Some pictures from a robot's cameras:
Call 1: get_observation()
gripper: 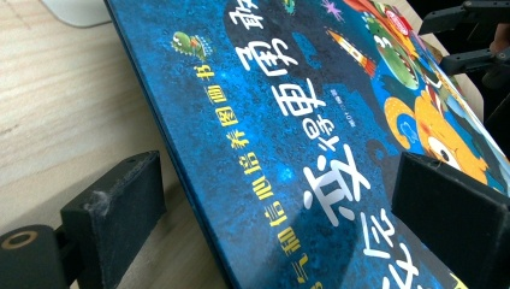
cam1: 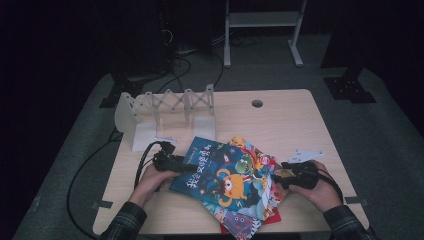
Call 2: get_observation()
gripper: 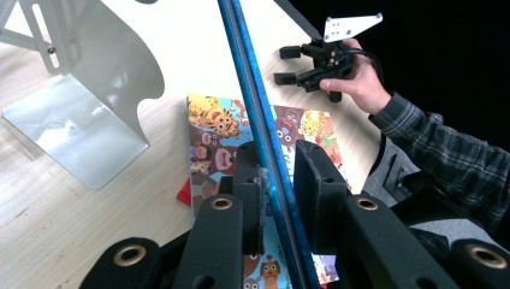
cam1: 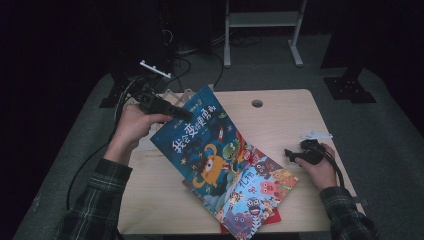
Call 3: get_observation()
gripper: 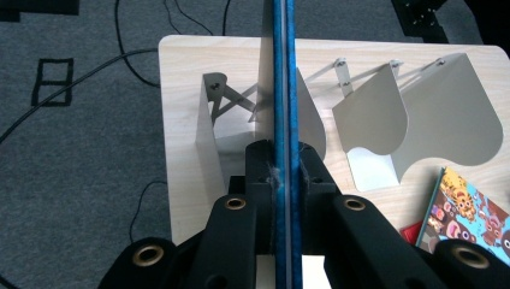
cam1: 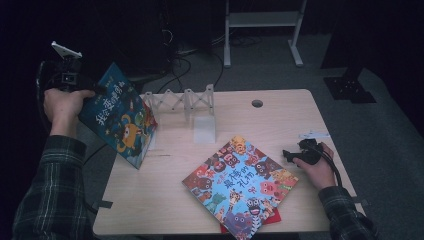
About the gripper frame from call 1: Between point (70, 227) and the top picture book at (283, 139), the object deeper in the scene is the top picture book at (283, 139).
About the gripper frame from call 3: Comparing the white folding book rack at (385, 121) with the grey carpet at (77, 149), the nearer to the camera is the white folding book rack.
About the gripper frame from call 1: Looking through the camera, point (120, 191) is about 0.064 m away.
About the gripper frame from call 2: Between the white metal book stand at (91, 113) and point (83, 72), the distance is 0.050 m.
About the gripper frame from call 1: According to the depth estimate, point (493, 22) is 0.274 m from the camera.
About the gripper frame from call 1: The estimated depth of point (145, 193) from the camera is 0.077 m.
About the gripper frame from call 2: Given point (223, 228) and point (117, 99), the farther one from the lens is point (117, 99).
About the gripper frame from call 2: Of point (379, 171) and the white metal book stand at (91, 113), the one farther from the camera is point (379, 171).
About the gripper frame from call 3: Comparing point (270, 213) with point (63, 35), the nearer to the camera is point (270, 213).
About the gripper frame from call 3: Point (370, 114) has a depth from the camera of 0.346 m.
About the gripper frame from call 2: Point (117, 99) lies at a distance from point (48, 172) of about 0.108 m.
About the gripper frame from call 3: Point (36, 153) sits 0.900 m from the camera.
